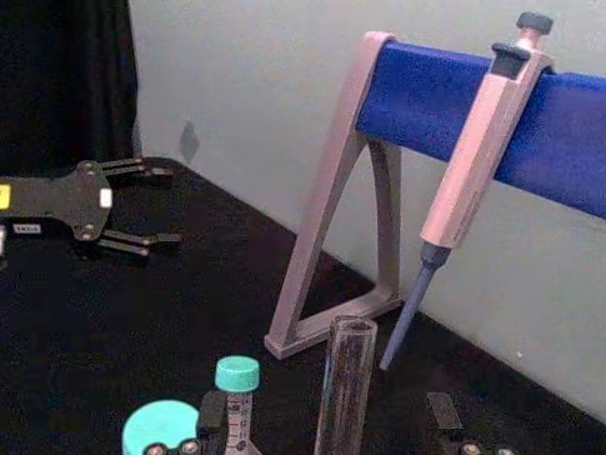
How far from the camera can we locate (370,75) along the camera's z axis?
369 millimetres

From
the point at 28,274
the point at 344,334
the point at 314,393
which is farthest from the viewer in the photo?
the point at 28,274

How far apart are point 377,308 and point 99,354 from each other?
0.27 m

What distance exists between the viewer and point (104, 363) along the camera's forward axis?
411 mm

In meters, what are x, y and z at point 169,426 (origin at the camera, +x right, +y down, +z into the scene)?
(-0.058, 0.086, 0.208)

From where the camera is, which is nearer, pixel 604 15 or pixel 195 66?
pixel 604 15

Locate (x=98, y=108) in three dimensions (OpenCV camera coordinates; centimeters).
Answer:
(-38.7, -22.5, 94.0)

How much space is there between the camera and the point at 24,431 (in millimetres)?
340

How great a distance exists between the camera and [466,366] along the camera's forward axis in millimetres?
449

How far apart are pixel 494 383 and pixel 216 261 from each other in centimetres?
32.7

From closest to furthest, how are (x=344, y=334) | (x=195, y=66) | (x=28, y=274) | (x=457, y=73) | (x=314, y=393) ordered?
(x=344, y=334)
(x=457, y=73)
(x=314, y=393)
(x=28, y=274)
(x=195, y=66)

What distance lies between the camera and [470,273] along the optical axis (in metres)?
0.47

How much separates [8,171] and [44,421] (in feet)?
2.31

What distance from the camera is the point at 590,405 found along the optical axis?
16.17 inches

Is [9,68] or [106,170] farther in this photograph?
[9,68]

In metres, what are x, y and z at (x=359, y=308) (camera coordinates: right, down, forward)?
(0.057, 0.082, 0.498)

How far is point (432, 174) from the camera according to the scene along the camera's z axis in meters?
0.49

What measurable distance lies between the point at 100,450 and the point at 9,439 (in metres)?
0.07

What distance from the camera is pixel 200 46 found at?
0.76 metres

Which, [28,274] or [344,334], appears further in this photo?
[28,274]

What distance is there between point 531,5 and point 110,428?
17.64 inches

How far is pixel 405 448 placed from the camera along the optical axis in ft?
1.18

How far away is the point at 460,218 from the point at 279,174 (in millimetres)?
415
